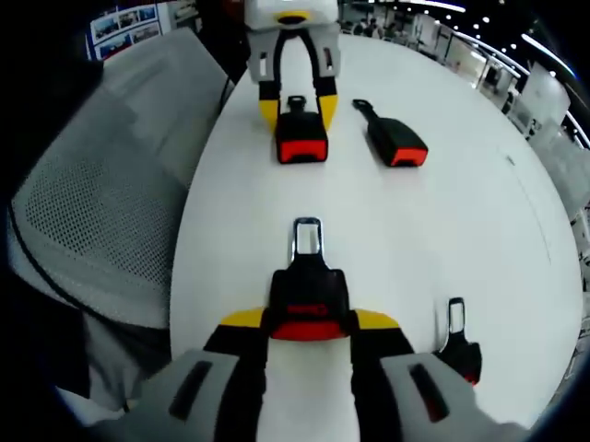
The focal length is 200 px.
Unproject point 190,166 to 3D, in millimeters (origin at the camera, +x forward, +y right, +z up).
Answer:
(219, -147, 78)

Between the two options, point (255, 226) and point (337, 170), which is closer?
point (255, 226)

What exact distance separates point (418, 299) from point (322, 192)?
0.125 metres

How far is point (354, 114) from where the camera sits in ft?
0.790

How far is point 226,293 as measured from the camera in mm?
133

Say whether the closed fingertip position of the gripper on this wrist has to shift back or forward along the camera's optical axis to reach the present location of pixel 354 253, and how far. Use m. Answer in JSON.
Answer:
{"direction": "forward", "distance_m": 0.021}

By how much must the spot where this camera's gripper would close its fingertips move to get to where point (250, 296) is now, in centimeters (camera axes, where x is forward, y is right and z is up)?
(0.7, -4.1, 0.9)

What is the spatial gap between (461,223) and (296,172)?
0.186 metres

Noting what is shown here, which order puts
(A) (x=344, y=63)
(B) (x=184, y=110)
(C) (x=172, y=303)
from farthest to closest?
1. (A) (x=344, y=63)
2. (B) (x=184, y=110)
3. (C) (x=172, y=303)

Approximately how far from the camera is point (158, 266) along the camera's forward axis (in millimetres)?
144

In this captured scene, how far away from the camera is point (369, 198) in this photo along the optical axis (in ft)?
0.561

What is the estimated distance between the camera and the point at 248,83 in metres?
0.315

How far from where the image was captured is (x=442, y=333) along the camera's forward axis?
11.1cm

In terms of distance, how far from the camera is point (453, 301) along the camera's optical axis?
111mm

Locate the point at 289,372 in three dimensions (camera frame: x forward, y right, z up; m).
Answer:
(0.106, -0.009, -0.101)

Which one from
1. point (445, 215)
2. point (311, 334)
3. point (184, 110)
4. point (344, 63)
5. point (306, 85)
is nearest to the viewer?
point (311, 334)

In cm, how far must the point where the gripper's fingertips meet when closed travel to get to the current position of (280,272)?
3.5

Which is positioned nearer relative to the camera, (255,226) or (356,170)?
(255,226)

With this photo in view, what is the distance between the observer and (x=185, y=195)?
0.206 m

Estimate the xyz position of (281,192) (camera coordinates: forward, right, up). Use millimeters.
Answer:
(175, -18, 30)

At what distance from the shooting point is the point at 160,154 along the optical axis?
168 mm

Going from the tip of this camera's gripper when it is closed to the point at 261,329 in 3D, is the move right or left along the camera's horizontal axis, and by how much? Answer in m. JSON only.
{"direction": "left", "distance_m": 0.023}

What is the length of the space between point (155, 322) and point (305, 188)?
0.605ft

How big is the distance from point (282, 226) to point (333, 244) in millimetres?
44

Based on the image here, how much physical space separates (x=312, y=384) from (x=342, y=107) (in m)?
0.330

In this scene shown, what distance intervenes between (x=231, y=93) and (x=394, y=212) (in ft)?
1.145

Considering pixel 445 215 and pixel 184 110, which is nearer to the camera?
pixel 445 215
